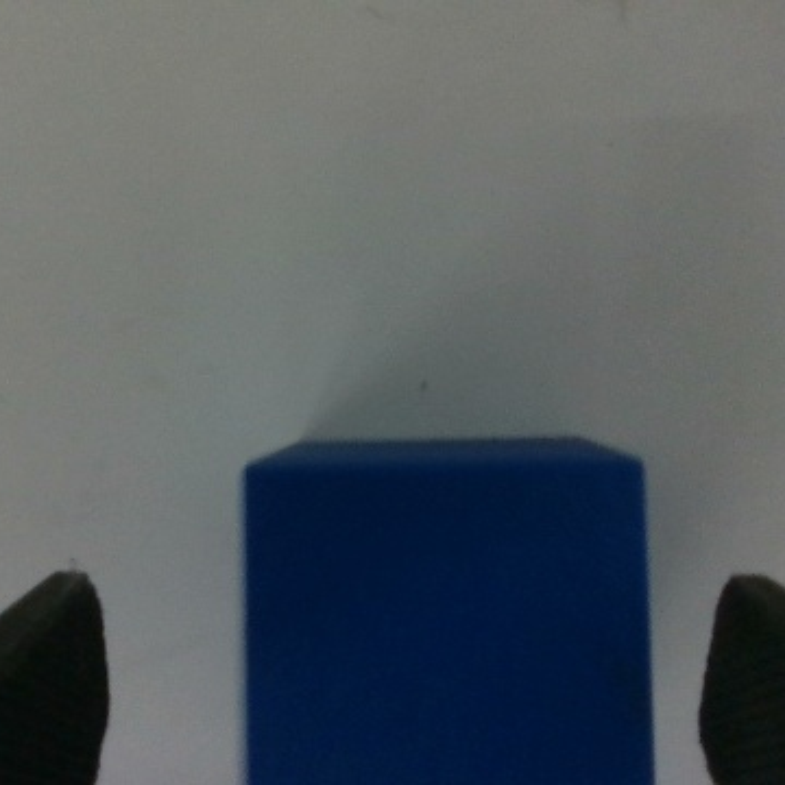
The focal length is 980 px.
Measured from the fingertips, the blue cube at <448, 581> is 12 millimetres away.
